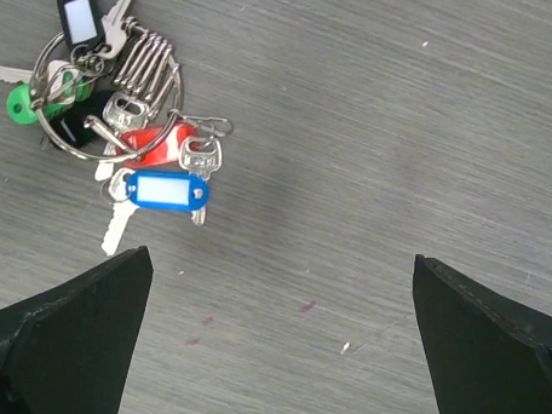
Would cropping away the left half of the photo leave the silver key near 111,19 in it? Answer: No
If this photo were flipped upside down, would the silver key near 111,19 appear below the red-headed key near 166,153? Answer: Yes
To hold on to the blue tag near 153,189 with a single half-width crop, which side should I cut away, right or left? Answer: Right
